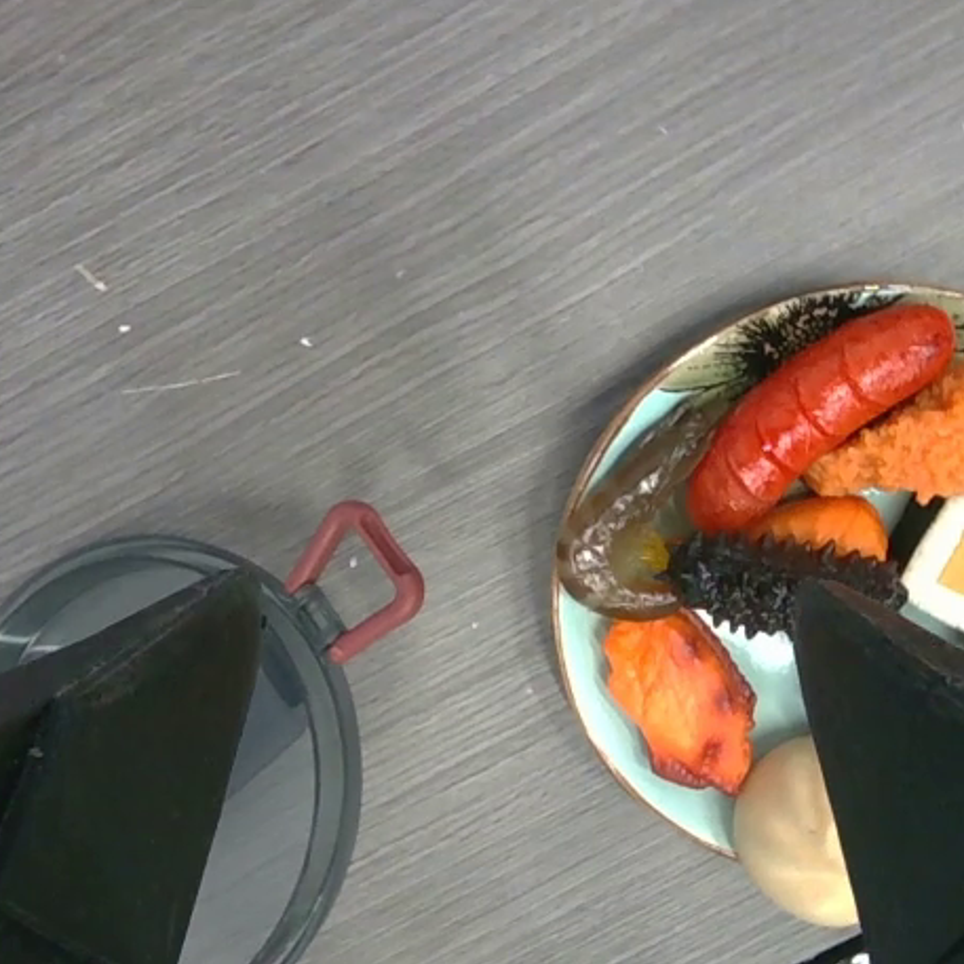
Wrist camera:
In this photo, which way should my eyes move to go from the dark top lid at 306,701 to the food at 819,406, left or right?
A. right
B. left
A
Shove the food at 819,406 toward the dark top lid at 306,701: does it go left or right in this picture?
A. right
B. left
B
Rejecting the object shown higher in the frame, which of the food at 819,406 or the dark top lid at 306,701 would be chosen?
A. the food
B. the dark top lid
B
